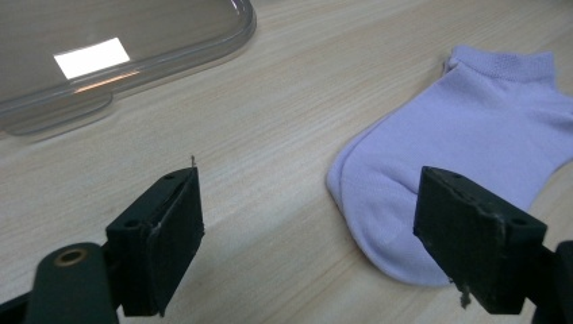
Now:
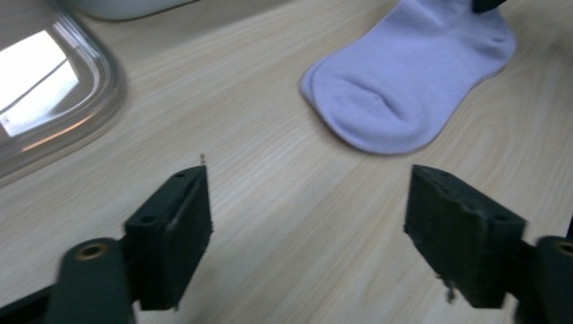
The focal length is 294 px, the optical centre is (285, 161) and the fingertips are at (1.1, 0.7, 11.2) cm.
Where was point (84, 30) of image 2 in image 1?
out of view
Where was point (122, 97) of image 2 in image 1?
[253, 31]
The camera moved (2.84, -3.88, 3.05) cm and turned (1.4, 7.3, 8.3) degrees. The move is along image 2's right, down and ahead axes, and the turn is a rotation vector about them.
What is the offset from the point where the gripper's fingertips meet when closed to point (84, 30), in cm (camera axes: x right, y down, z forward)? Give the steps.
In image 1: out of view, so can't triangulate
Depth ≈ 16.2 cm
Right of the camera = (x - centre x) · depth / focal length = (84 - 285) · 16.2 / 294 = -11.1 cm
Down from the camera = (y - centre y) · depth / focal length = (30 - 161) · 16.2 / 294 = -7.2 cm
From the fingertips = (right, down, depth) - fingertips = (-11.1, -7.2, 16.2) - (1.1, 0.7, 11.2) = (-12.2, -7.9, 5.0) cm
Would the fingertips close on that exact spot? no
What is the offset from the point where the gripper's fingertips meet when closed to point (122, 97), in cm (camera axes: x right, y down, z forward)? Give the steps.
In image 1: (253, 31)
Lens distortion: small
With the camera's turn undone = (253, 31) rotated by (-1.4, -7.3, -8.3) degrees = (197, 45)
Disparity in x = 197 - 122 = 75 px
Pixels from centre = 197 - 285 = -88 px
Depth = (focal length · move right - pixels from centre · move ahead) / disparity = (294 · 2.84 - (-88) · 3.05) / 75 = (834.96 - (-268.4)) / 75 = 1103.36 / 75 = 14.7 cm
Right of the camera = (x - centre x) · depth / focal length = (122 - 285) · 14.7 / 294 = -8.2 cm
Down from the camera = (y - centre y) · depth / focal length = (97 - 161) · 14.7 / 294 = -3.2 cm
From the fingertips = (right, down, depth) - fingertips = (-8.2, -3.2, 14.7) - (1.1, 0.7, 11.2) = (-9.3, -3.9, 3.5) cm
Would the fingertips close on that exact spot? no
